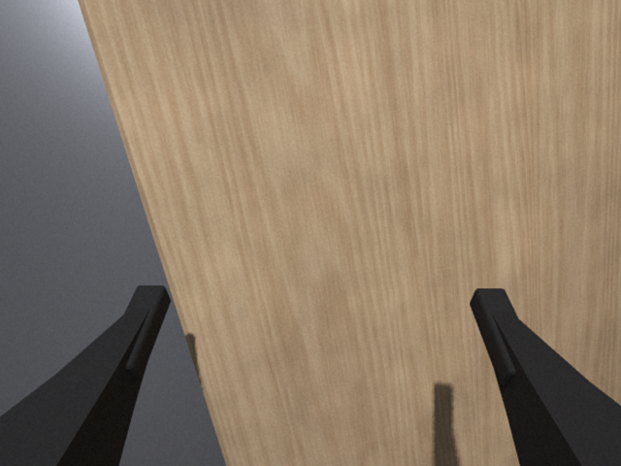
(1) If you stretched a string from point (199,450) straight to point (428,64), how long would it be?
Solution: 116.9 centimeters
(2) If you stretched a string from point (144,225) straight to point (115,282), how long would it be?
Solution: 15.2 centimeters
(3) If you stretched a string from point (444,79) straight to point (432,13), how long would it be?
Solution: 2.3 centimeters
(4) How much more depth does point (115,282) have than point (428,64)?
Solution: 73.3 centimeters
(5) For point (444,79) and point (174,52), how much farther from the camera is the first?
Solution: 2.3 centimeters
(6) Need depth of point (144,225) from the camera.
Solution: 85.7 centimeters
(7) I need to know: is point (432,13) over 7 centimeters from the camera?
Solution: Yes
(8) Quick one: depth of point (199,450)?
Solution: 103.0 centimeters
